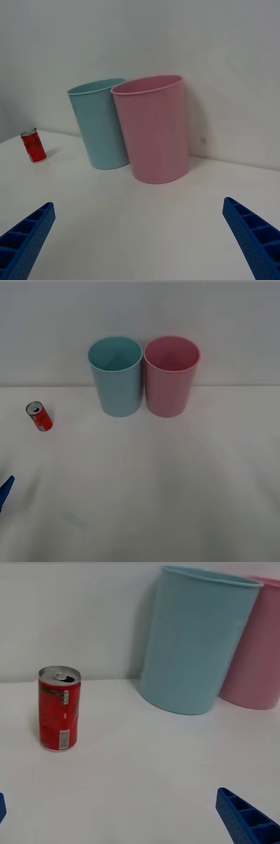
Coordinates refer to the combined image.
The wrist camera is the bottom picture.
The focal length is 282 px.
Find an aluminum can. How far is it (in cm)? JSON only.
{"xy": [58, 709], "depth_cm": 33.9}
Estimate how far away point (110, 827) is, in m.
0.27
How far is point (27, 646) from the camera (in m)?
0.51
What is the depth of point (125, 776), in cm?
33.9
